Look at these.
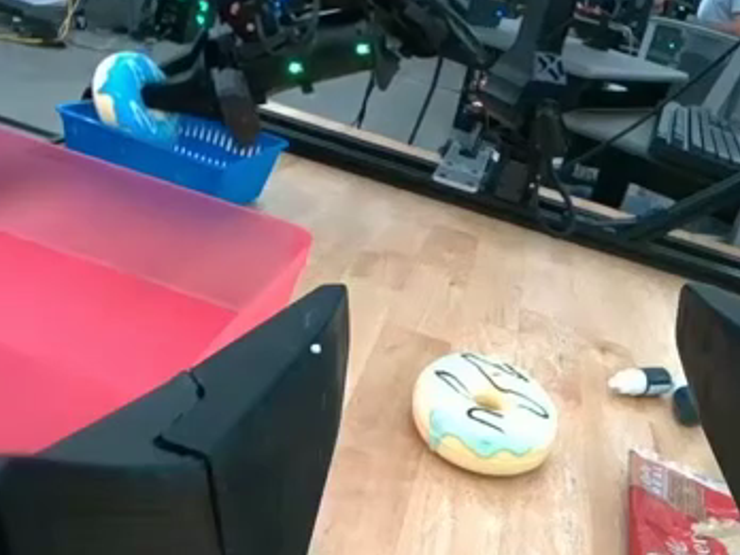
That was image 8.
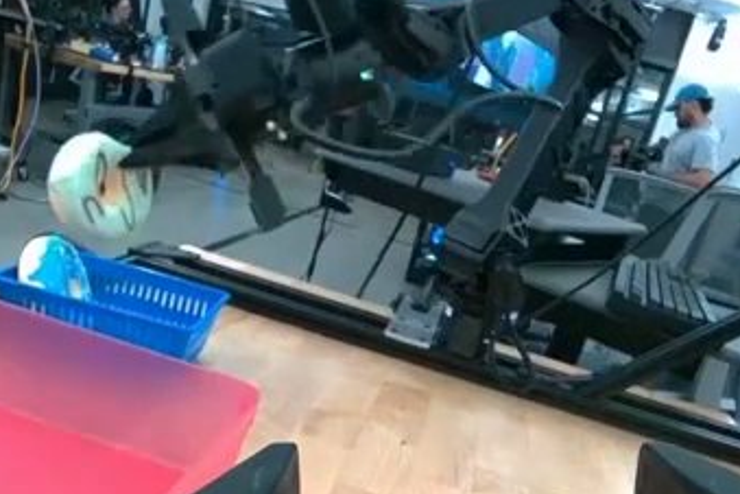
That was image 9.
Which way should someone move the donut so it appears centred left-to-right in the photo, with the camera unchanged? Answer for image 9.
Right.

